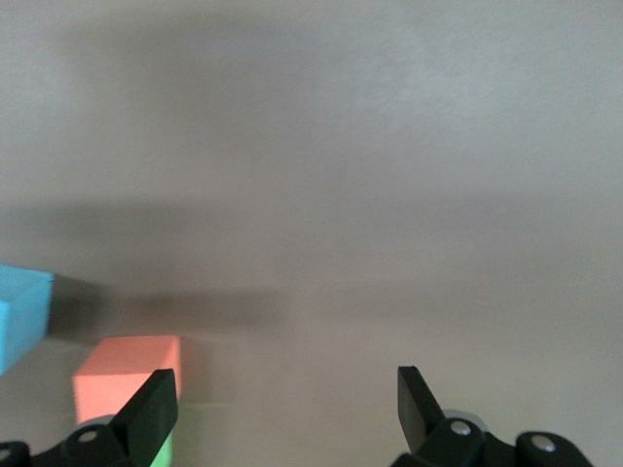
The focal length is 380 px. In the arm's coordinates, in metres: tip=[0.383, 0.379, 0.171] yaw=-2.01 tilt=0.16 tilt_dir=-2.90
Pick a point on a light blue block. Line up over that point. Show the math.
Light blue block: pixel (24, 287)
Going straight down, the gripper lands at: (278, 257)
Gap right in the picture ~ -0.190 m
Gap up in the picture ~ -0.004 m
Picture right, in the arm's axes = (cos(yaw), sin(yaw)) = (cos(-2.01), sin(-2.01)) = (-0.425, -0.905)
Picture up, in the arm's axes = (-sin(yaw), cos(yaw)) = (0.905, -0.425)
Move = gap right * picture right + gap up * picture up = -0.190 * (-0.425, -0.905) + (-0.004) * (0.905, -0.425) = (0.077, 0.174) m
Goal = tip + move = (0.383, 0.379) + (0.077, 0.174) = (0.460, 0.553) m
Distance to move = sqrt(0.077**2 + 0.174**2) = 0.190 m
Lined up before moving (within 0.02 m)? 0.190 >= 0.02, so no
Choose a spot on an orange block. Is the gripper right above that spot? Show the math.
Orange block: pixel (122, 362)
Going straight down, the gripper lands at: (278, 257)
Gap right in the picture ~ -0.123 m
Gap up in the picture ~ -0.063 m
Picture right, in the arm's axes = (cos(yaw), sin(yaw)) = (cos(-2.01), sin(-2.01)) = (-0.425, -0.905)
Picture up, in the arm's axes = (-sin(yaw), cos(yaw)) = (0.905, -0.425)
Move = gap right * picture right + gap up * picture up = -0.123 * (-0.425, -0.905) + (-0.063) * (0.905, -0.425) = (-0.005, 0.138) m
Goal = tip + move = (0.383, 0.379) + (-0.005, 0.138) = (0.378, 0.517) m
Distance to move = sqrt((-0.005)**2 + 0.138**2) = 0.138 m
Lined up (within 0.02 m)? 0.138 >= 0.02, so no
